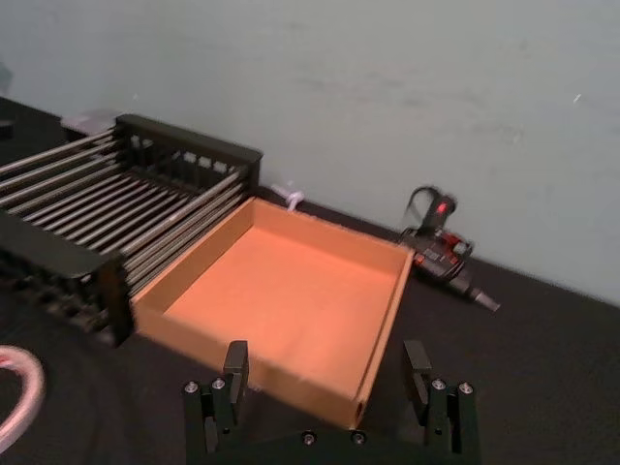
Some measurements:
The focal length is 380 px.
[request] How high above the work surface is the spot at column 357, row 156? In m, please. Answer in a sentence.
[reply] Measured up from the work surface, the spot at column 357, row 156 is at 0.081 metres.
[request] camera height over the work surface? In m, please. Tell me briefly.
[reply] The camera is 0.272 metres above the work surface.
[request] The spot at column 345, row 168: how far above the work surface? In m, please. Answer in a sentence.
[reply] The spot at column 345, row 168 is 0.059 metres above the work surface.
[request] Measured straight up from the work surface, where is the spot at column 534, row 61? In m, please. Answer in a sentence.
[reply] Relative to the work surface, the height of the spot at column 534, row 61 is 0.226 metres.
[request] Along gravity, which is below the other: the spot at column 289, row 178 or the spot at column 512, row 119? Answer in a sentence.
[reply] The one that's lower is the spot at column 289, row 178.
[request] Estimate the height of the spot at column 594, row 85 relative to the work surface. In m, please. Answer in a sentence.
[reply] Relative to the work surface, the height of the spot at column 594, row 85 is 0.215 metres.
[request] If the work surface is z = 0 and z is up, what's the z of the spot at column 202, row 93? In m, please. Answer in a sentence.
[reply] The spot at column 202, row 93 is 0.109 metres above the work surface.
